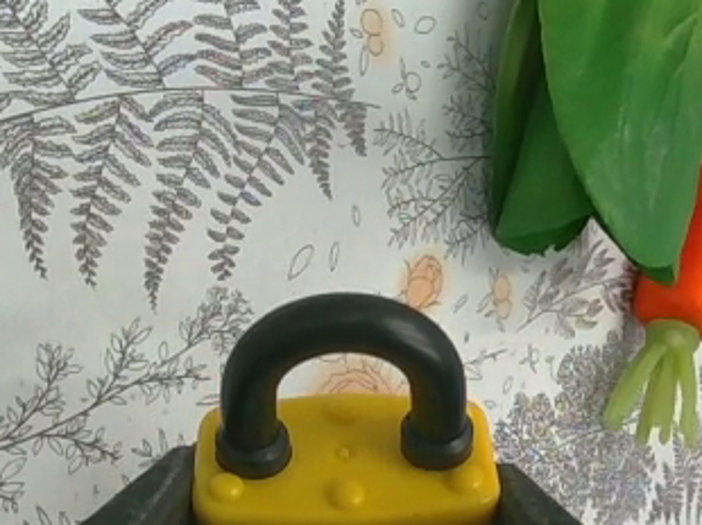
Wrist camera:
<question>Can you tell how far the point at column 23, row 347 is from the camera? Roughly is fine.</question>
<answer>200 millimeters</answer>
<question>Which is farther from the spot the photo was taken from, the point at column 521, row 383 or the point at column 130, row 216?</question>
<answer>The point at column 521, row 383</answer>
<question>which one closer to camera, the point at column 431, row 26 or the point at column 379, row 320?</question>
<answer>The point at column 379, row 320</answer>
